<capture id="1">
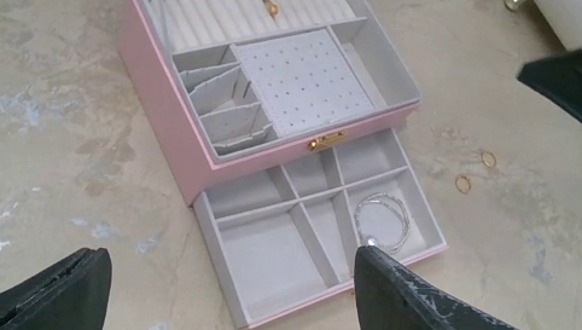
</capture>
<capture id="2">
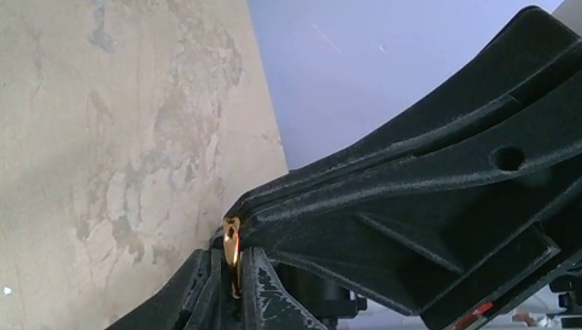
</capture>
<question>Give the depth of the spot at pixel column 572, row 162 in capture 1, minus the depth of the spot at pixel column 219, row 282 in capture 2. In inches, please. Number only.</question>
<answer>22.2</answer>
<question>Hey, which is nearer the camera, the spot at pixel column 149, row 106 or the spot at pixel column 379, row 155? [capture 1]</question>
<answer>spot at pixel column 149, row 106</answer>
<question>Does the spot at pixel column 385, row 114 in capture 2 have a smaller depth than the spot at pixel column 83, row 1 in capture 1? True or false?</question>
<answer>False.</answer>
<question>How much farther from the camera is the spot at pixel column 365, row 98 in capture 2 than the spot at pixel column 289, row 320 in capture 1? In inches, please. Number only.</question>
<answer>13.4</answer>
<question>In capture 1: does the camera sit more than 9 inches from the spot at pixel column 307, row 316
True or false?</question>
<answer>True.</answer>
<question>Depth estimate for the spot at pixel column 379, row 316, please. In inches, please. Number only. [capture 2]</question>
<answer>34.8</answer>
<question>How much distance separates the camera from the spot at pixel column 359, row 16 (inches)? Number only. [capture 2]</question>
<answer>29.3</answer>
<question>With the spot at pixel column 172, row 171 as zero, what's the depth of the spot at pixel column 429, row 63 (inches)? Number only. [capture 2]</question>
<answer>8.4</answer>
